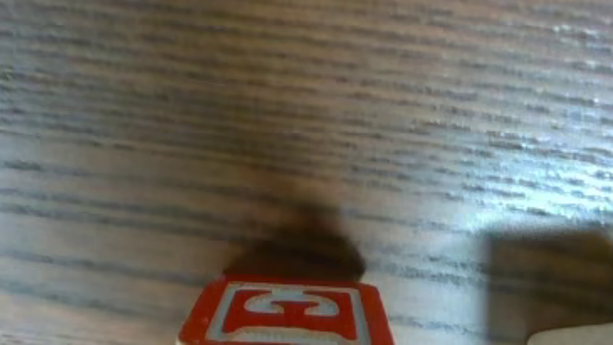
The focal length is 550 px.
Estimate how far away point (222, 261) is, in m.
0.099
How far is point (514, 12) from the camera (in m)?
0.074
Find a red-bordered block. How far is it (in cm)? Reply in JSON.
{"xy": [261, 315], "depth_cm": 8.3}
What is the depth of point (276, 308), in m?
0.085
